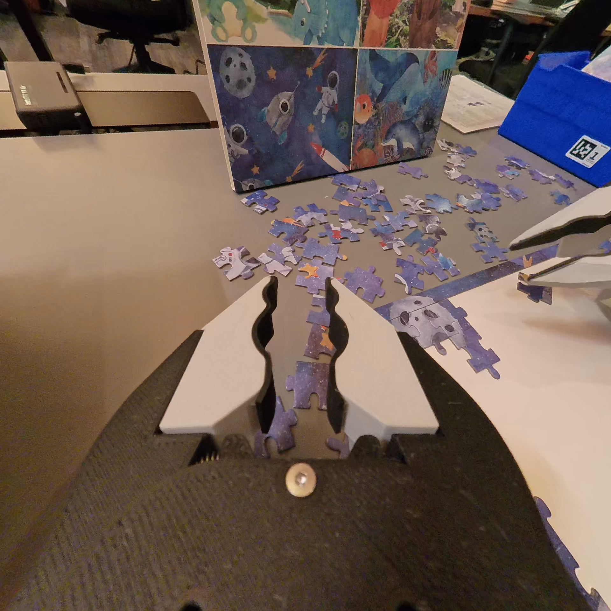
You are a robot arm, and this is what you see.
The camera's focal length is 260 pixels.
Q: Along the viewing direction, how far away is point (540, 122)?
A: 41.3 cm
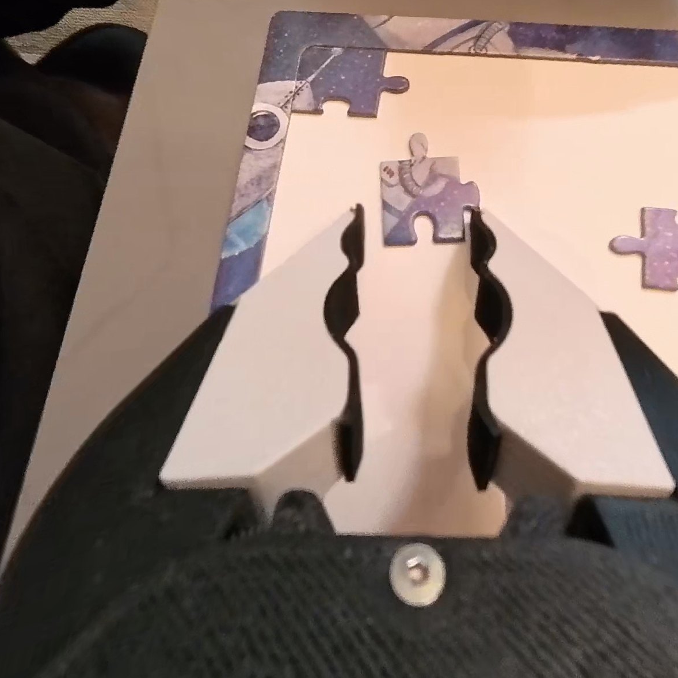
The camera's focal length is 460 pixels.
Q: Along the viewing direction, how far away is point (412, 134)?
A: 15.3 cm
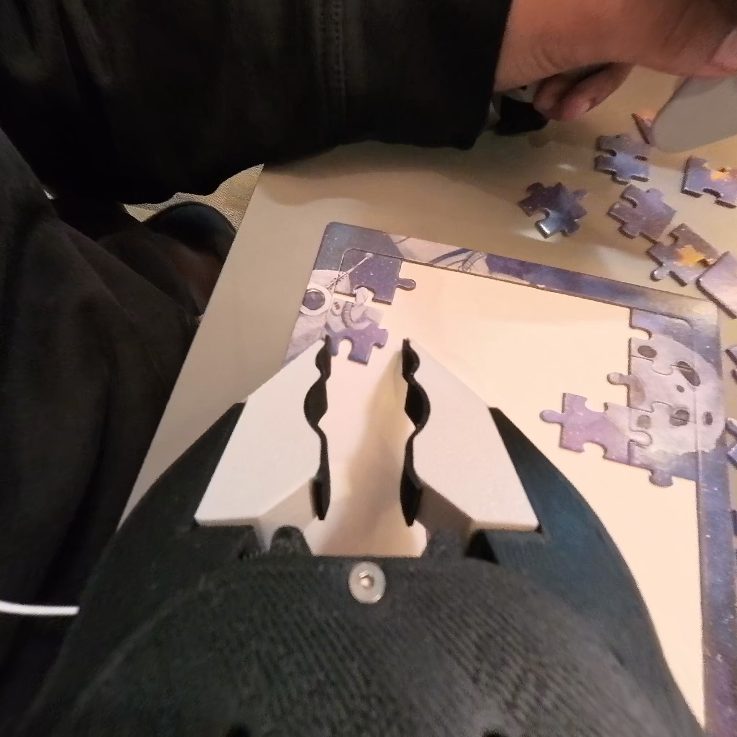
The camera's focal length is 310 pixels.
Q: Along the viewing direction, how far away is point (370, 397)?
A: 15.2 cm
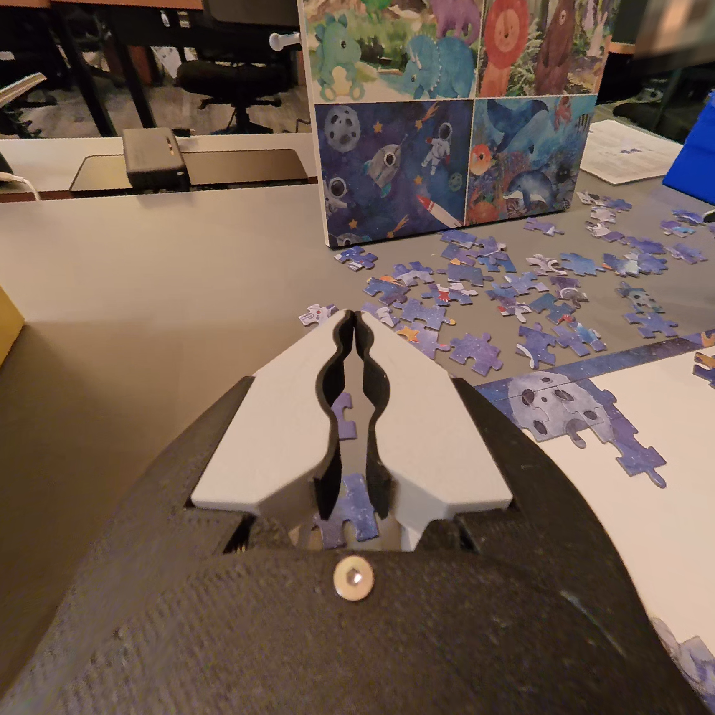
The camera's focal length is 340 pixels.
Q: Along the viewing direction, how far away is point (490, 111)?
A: 30.6 cm
